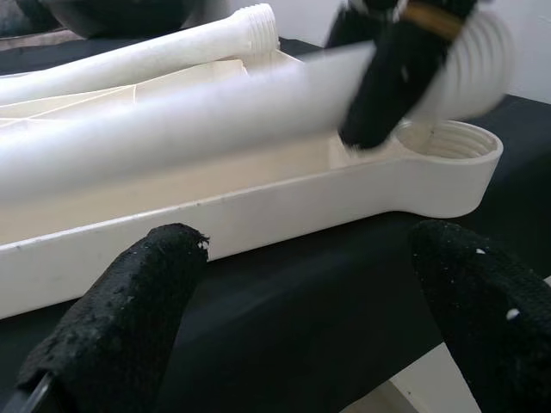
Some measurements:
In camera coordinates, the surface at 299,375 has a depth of 18 centimetres.
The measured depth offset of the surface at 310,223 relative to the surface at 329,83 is 3 centimetres.
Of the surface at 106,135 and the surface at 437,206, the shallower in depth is the surface at 106,135.
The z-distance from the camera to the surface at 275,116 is 15 centimetres.
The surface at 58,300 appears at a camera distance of 15 centimetres.
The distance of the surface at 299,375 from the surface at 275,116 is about 13 centimetres.
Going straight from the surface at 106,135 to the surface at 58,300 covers 8 centimetres.
